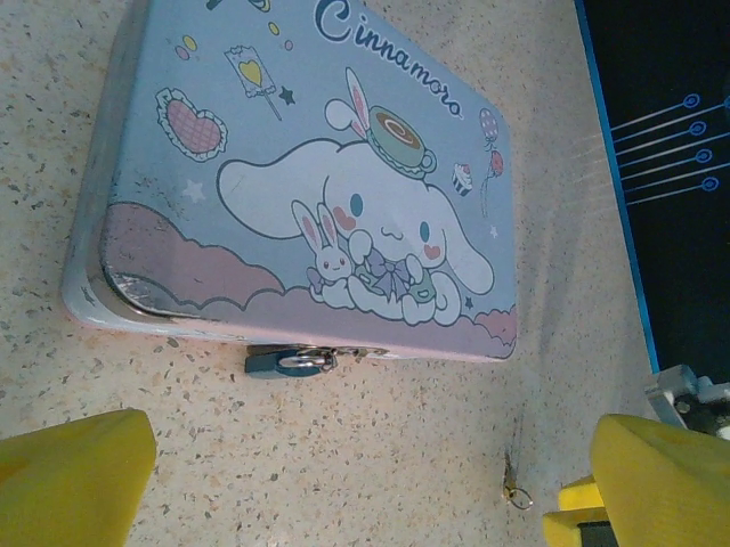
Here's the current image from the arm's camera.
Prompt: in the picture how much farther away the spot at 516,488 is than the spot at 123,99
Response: ~0.209 m

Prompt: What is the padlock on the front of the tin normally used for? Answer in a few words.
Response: Locking something shut

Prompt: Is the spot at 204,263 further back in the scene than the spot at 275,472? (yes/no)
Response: No

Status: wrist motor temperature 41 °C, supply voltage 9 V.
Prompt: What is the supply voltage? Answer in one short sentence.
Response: The supply voltage is 9 V.

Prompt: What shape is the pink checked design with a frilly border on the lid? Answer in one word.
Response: Heart

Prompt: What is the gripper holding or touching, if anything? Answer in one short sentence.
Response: The gripper is not holding anything.

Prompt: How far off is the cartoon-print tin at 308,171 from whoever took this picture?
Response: ~0.138 m

